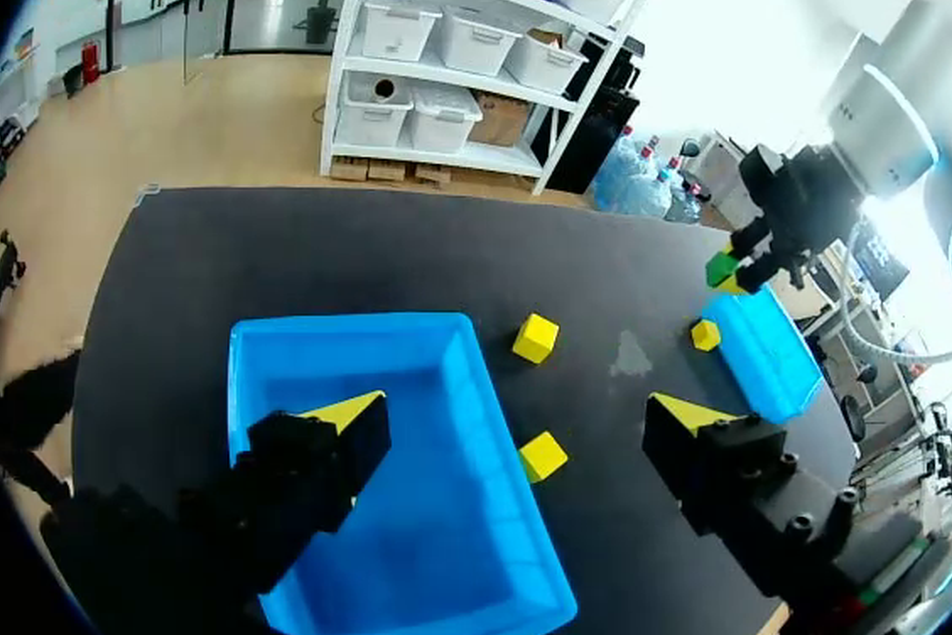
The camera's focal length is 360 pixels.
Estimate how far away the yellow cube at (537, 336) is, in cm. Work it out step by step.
Physical size ≈ 4.2 cm
Edges: (526, 359), (546, 319)
Size in pixels = √((546 − 526)² + (359 − 319)²) = 45 px
Distance from the camera = focal length × physical size ÷ size in pixels = 360 × 4.2 ÷ 45 = 33.6 cm
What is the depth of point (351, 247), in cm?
33.8
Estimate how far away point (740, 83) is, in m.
2.180
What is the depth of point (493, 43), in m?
1.194
